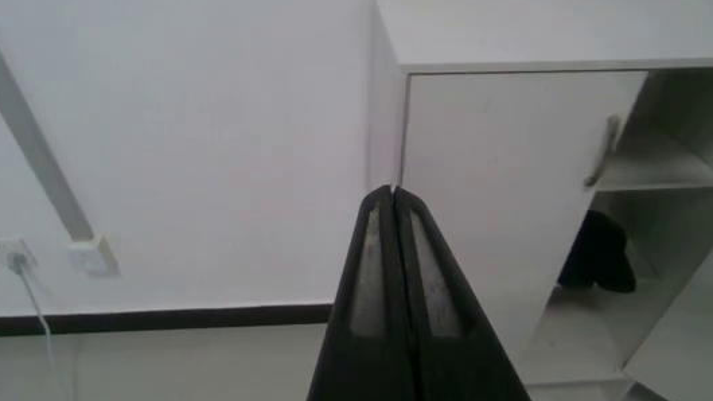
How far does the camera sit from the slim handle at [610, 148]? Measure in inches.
21.9
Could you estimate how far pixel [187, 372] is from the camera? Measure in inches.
43.6
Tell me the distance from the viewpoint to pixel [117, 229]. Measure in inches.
38.5
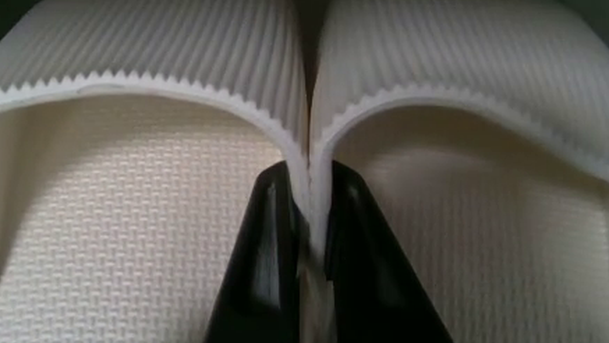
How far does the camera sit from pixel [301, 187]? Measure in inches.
4.0
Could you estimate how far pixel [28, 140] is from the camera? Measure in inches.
5.5
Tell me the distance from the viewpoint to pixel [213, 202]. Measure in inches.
4.9
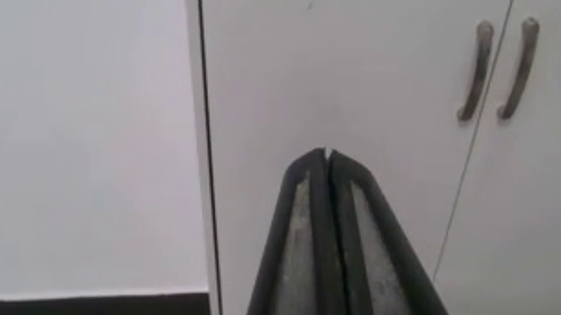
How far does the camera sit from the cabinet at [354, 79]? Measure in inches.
22.2
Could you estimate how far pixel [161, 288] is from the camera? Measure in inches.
46.2
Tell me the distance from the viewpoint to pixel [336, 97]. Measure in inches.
22.6
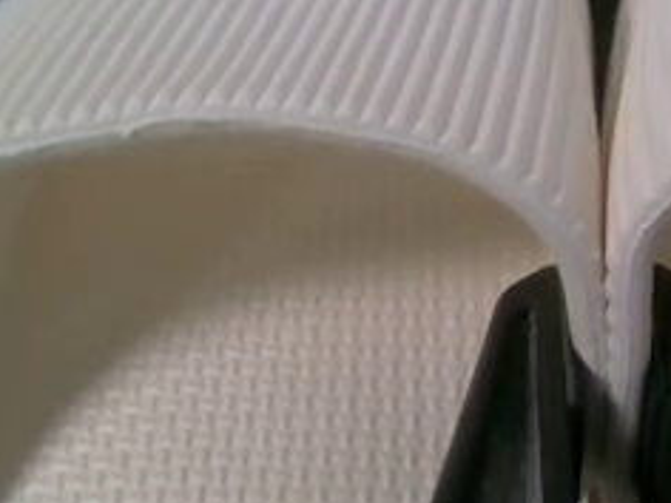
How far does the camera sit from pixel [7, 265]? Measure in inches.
6.4
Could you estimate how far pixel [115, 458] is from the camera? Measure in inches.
5.7
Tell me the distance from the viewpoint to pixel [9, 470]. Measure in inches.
6.1
